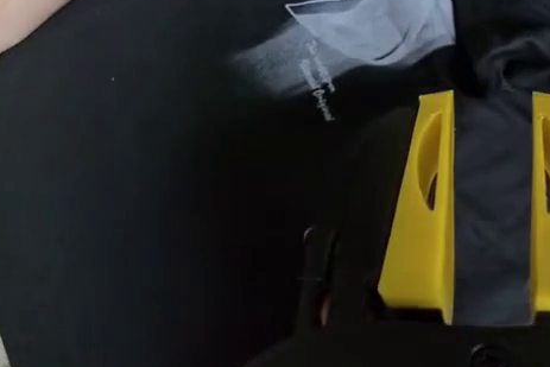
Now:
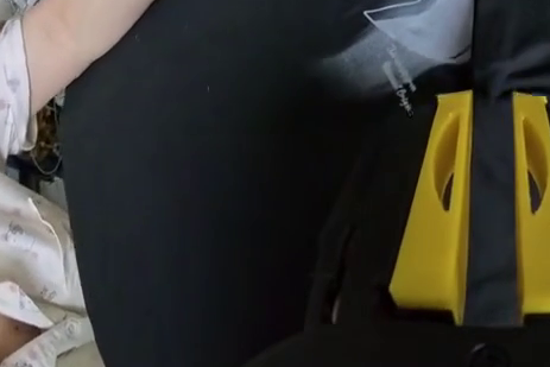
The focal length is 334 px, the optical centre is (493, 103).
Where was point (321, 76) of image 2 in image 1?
[232, 72]
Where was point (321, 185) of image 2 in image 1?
[226, 194]
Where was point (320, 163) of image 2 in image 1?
[225, 168]
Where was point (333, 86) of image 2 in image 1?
[245, 82]
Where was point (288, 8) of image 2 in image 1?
out of view
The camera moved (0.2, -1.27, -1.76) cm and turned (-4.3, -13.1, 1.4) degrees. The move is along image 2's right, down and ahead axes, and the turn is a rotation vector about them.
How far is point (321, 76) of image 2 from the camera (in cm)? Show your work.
In image 1: (232, 72)
Lens distortion: too large to triangulate
Depth by eye ≈ 24.2 cm
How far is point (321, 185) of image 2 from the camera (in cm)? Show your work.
In image 1: (226, 194)
Lens distortion: too large to triangulate
Depth by eye ≈ 21.1 cm
